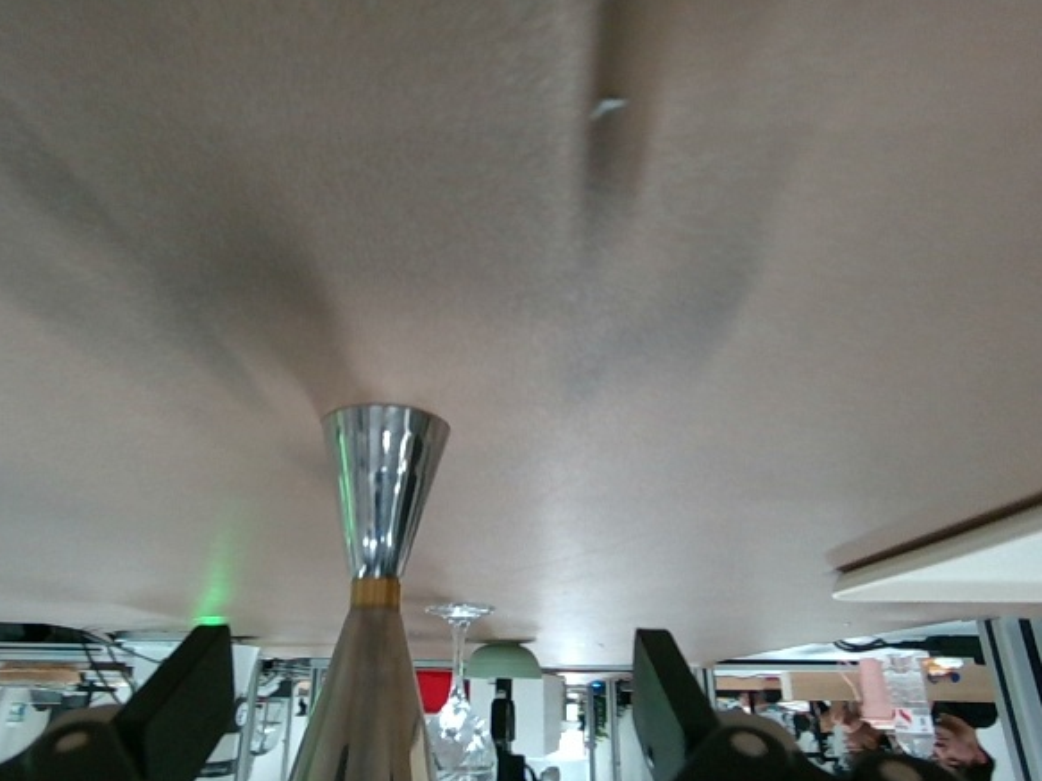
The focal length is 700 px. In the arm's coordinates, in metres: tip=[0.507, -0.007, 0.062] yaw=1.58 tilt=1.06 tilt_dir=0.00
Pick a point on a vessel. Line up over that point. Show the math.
Vessel: at (379, 492)
Where the gripper would land: (437, 390)
Gap right in the image ≈ -0.017 m
Gap up in the image ≈ -0.022 m
Image right, in the arm's axes = (cos(yaw), sin(yaw)) = (cos(1.58), sin(1.58)) = (-0.009, 1.000)
Image up, in the arm's axes = (-sin(yaw), cos(yaw)) = (-1.000, -0.009)
Move = gap right · image right + gap up · image up = -0.017 · (-0.009, 1.000) + (-0.022) · (-1.000, -0.009) = (0.022, -0.017) m
Target = tip + move = (0.507, -0.007) + (0.022, -0.017) = (0.529, -0.024) m
Length of the move = √(0.022² + (-0.017)²) = 0.028 m
Lined up already (within 0.02 m)? 0.028 ≥ 0.02, so no
